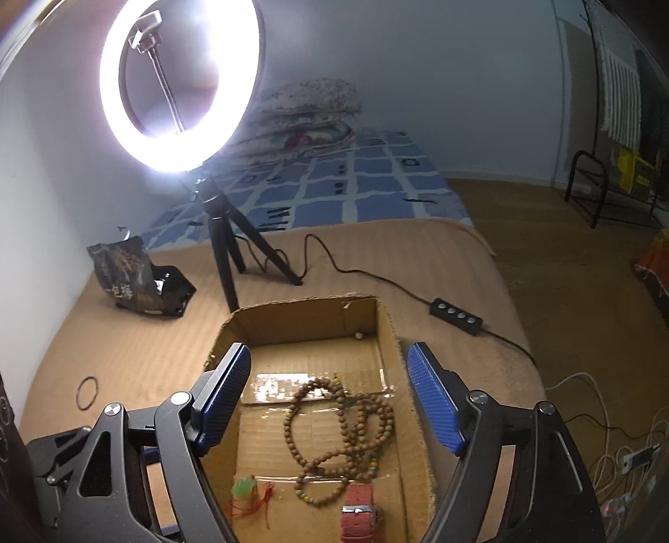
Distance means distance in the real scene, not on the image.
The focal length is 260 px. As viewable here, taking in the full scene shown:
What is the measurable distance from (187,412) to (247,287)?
342mm

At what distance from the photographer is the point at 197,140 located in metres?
0.211

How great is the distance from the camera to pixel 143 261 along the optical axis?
0.312 meters

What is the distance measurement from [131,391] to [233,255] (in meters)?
0.271

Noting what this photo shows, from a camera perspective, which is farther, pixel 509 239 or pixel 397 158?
pixel 509 239

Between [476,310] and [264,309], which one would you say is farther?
[476,310]

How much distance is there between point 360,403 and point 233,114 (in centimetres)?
28.9

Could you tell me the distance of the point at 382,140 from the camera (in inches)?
41.99

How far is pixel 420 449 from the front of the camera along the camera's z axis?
0.464 feet

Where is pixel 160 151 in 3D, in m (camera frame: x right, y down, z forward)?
(-0.199, -0.149, 0.229)

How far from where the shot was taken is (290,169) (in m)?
0.860

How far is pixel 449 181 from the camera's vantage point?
1.369m

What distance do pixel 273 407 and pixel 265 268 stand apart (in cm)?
24.7

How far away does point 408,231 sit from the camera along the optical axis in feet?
1.442

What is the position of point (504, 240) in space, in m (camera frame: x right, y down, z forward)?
(0.737, -0.155, 0.892)

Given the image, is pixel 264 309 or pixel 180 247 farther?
pixel 180 247

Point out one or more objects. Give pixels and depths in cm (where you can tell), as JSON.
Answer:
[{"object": "floor", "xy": [586, 292]}, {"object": "small pearl bead", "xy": [358, 334], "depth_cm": 28.3}, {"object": "wooden bead necklace", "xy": [343, 425]}, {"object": "black snack bag", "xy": [134, 280], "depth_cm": 34.1}, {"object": "shallow cardboard box", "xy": [292, 317], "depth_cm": 27.2}, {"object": "thin dark ring", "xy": [87, 393]}]

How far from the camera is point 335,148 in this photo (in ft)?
3.094
